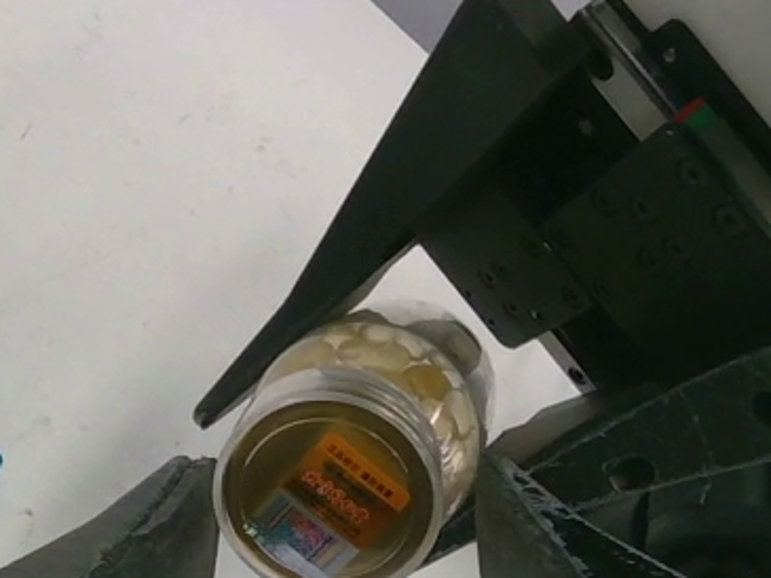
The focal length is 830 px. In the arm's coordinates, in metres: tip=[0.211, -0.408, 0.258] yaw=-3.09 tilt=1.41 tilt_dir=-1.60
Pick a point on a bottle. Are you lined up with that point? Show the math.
Bottle: pixel (351, 458)
Going straight down, the gripper lands at: (345, 473)
Offset right in the picture: about -0.004 m
Offset up in the picture: about -0.002 m
Picture right, in the arm's axes = (cos(yaw), sin(yaw)) = (cos(-3.09), sin(-3.09)) = (-0.999, -0.052)
Picture up, in the arm's axes = (-sin(yaw), cos(yaw)) = (0.052, -0.999)
Move = offset right * picture right + offset up * picture up = -0.004 * (-0.999, -0.052) + (-0.002) * (0.052, -0.999) = (0.004, 0.002) m
New position = tip + move = (0.211, -0.408) + (0.004, 0.002) = (0.215, -0.406) m
Distance to move = sqrt(0.004^2 + 0.002^2) = 0.004 m
Lined up (within 0.02 m)? 0.004 < 0.02, so yes
